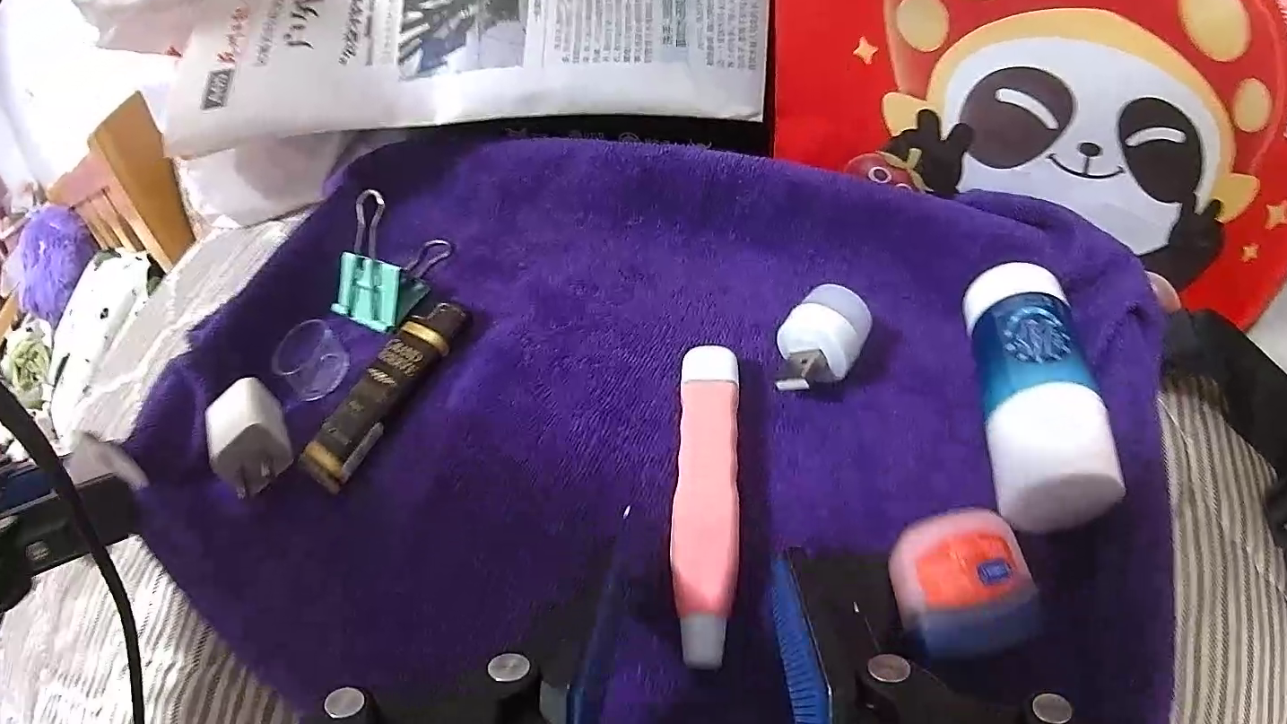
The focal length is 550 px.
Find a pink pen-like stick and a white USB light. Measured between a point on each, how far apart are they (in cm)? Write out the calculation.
Pink pen-like stick: pixel (708, 476), depth: about 13.6 cm
White USB light: pixel (822, 333), depth: about 15.0 cm
Offset in the image plane: about 5.0 cm
Depth offset = 15.0 - 13.6 = 1.4 cm
Straight-line distance = sqrt(offset in the image plane^2 + depth offset^2) = sqrt(5.0^2 + 1.4^2) = 5.2 cm
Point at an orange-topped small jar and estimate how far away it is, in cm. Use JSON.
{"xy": [966, 576], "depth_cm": 11.0}
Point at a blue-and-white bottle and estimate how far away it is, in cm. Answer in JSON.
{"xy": [1041, 401], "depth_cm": 12.0}
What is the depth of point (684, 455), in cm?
14.2
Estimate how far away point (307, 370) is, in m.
0.182
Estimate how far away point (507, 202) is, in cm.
21.0
